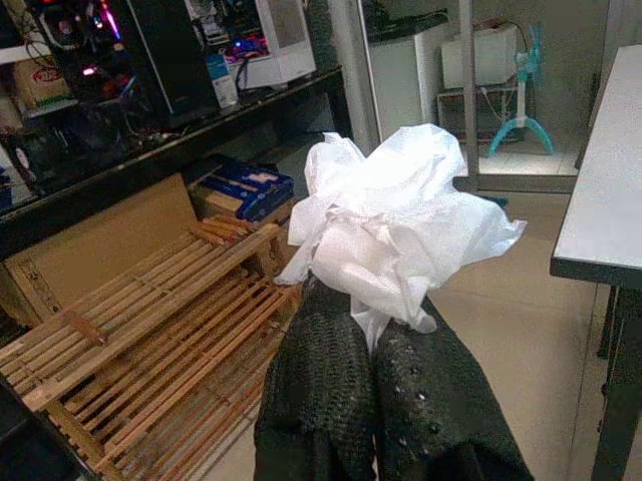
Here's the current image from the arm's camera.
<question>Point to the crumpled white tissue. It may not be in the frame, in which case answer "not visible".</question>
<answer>column 395, row 226</answer>
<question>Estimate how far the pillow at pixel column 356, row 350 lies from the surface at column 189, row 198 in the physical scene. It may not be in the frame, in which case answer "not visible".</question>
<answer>not visible</answer>
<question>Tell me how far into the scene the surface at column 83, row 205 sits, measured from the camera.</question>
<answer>92.0cm</answer>
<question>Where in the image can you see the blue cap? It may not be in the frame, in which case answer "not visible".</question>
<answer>not visible</answer>
